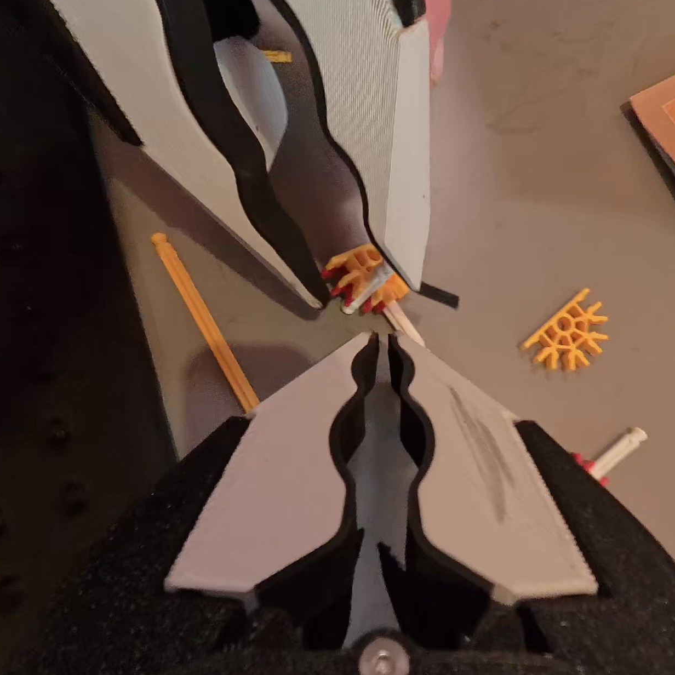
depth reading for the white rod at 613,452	15.8 centimeters
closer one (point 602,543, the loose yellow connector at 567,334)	Point 602,543
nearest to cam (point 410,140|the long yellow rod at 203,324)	Point 410,140
